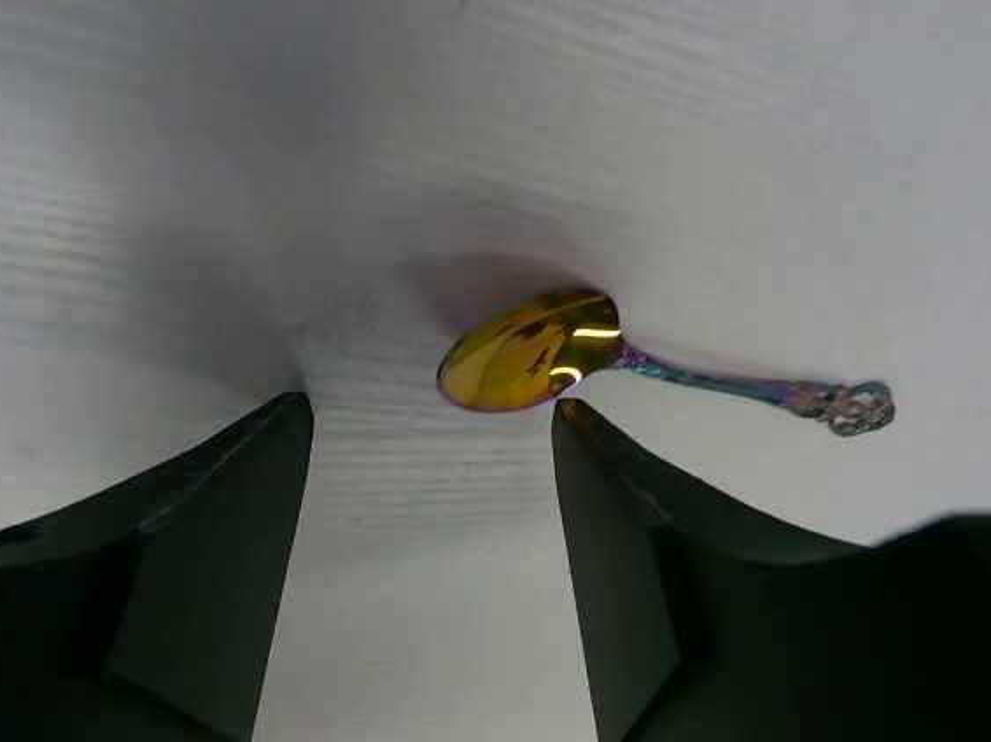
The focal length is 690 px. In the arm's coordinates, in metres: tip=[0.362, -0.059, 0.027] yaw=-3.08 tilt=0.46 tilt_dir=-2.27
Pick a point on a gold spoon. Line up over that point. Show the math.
Gold spoon: pixel (531, 352)
Spot straight below the gripper: (423, 392)
Offset right in the image ≈ 0.022 m
Offset up in the image ≈ 0.012 m
Image right, in the arm's axes = (cos(yaw), sin(yaw)) = (cos(-3.08), sin(-3.08)) = (-0.998, -0.062)
Image up, in the arm's axes = (-sin(yaw), cos(yaw)) = (0.062, -0.998)
Move = offset right × image right + offset up × image up = 0.022 × (-0.998, -0.062) + 0.012 × (0.062, -0.998) = (-0.021, -0.013) m
Target = tip + move = (0.362, -0.059) + (-0.021, -0.013) = (0.341, -0.072) m
Distance to move = √((-0.021)² + (-0.013)²) = 0.025 m
Lined up before the move (within 0.02 m)? 0.025 ≥ 0.02, so no
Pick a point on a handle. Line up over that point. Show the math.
Handle: pixel (862, 408)
Spot straight below the gripper: (423, 392)
Offset right in the image ≈ 0.138 m
Offset up in the image ≈ -0.038 m
Image right, in the arm's axes = (cos(yaw), sin(yaw)) = (cos(-3.08), sin(-3.08)) = (-0.998, -0.062)
Image up, in the arm's axes = (-sin(yaw), cos(yaw)) = (0.062, -0.998)
Move = offset right × image right + offset up × image up = 0.138 × (-0.998, -0.062) + (-0.038) × (0.062, -0.998) = (-0.140, 0.029) m
Target = tip + move = (0.362, -0.059) + (-0.140, 0.029) = (0.222, -0.030) m
Distance to move = √((-0.140)² + 0.029²) = 0.143 m
Lined up before the move (within 0.02 m)? 0.143 ≥ 0.02, so no
